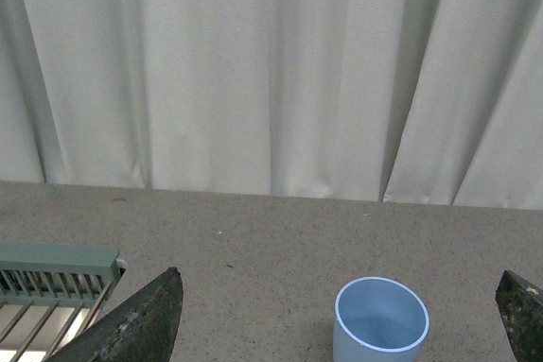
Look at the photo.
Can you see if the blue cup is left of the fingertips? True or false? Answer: False
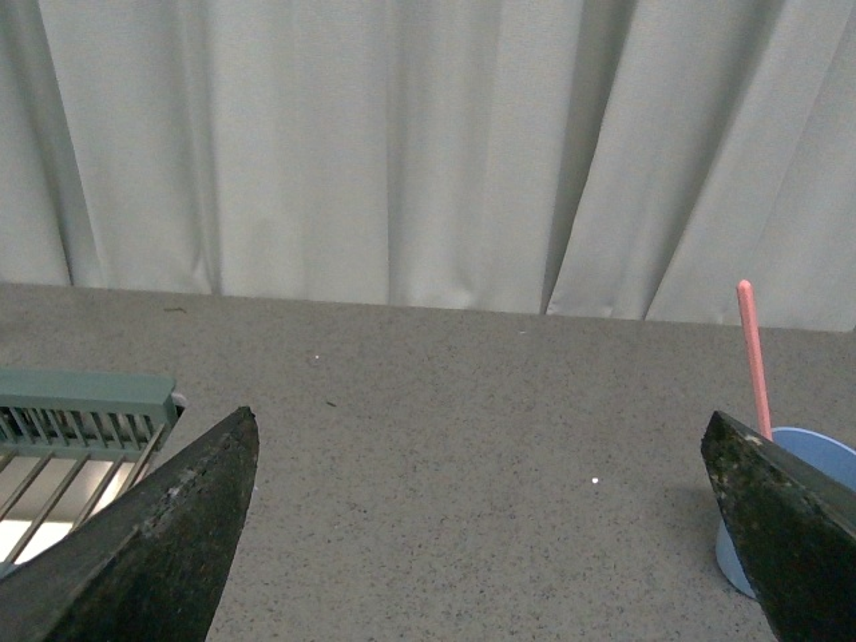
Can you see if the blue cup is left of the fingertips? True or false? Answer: False
